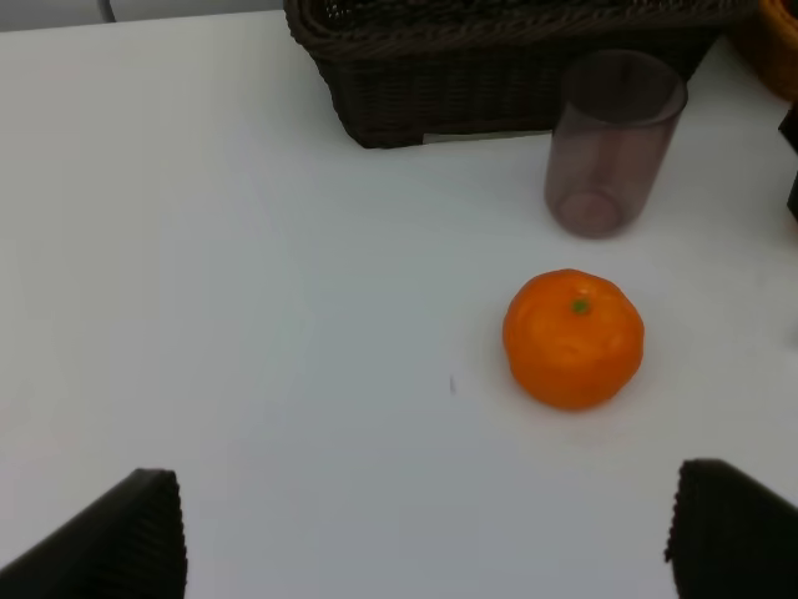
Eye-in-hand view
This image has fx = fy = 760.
The real-world width of the orange is close to 2.9 inches.
Measured from the camera, the orange is 15.4 inches away.
